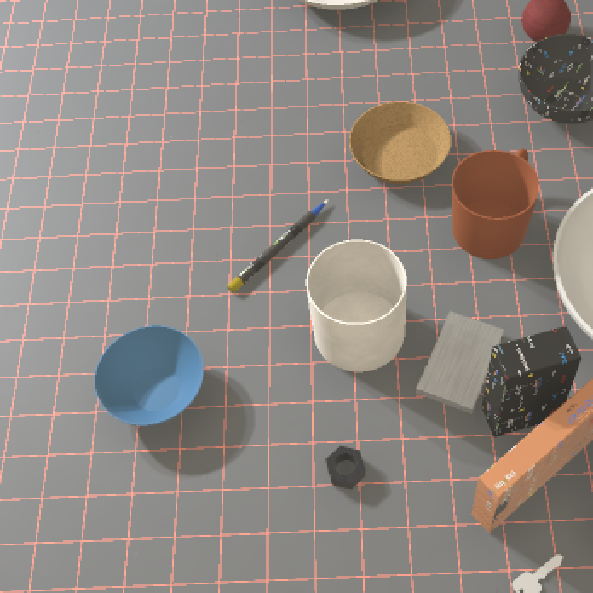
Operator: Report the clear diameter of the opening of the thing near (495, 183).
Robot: 3.3 in
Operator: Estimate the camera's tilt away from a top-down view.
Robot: 31°
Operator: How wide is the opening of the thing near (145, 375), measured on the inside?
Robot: 4.0 in
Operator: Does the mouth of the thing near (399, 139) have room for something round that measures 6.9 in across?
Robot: nope
